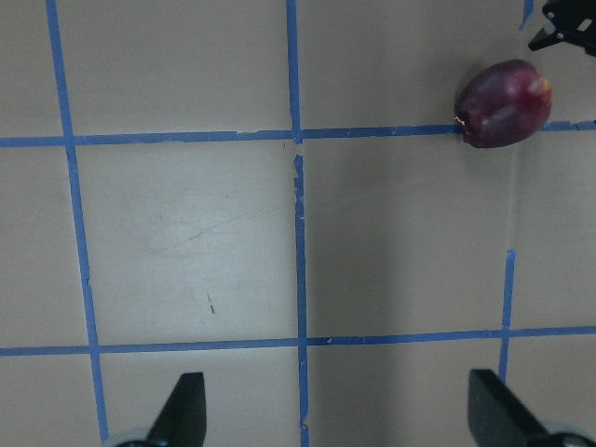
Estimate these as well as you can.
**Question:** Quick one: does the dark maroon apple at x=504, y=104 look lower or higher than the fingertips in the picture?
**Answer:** In the picture, the dark maroon apple at x=504, y=104 appears higher than the fingertips.

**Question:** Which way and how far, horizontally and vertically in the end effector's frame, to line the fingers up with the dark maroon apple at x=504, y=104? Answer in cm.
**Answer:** Move 18 centimeters to the right and 14 centimeters up.

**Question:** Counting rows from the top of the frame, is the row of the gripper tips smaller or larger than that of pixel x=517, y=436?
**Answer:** The row number is smaller for the gripper tips.

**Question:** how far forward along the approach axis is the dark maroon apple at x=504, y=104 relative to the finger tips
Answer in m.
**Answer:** Looks like 0.26 meters.

